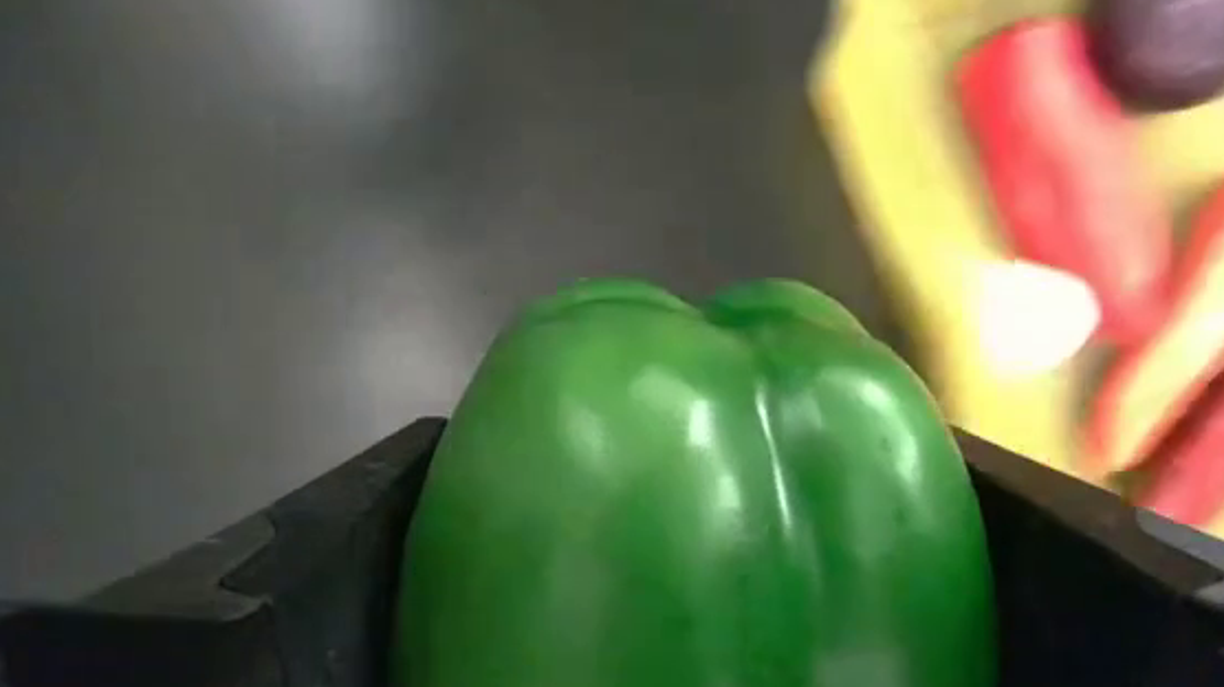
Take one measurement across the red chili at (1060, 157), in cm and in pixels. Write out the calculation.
Actual size ~ 12.1 cm
Opposite edges: (1013, 28), (1128, 342)
Apparent size = sqrt((1128 - 1013)**2 + (342 - 28)**2) = 334 px
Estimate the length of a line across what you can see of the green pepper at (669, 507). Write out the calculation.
Actual size ~ 6.2 cm
Opposite edges: (419, 507), (976, 507)
Apparent size = 976 - 419 = 557 px
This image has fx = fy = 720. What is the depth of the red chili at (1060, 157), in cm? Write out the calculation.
Depth = focal length * actual size / apparent size = 720 * 12.1 / 334 = 26.1 cm
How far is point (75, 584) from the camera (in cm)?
23.4
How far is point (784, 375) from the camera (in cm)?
7.7
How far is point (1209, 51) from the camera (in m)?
0.25
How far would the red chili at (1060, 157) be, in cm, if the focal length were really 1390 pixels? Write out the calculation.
Depth = focal length * actual size / apparent size = 1390 * 12.1 / 334 = 50.4 cm
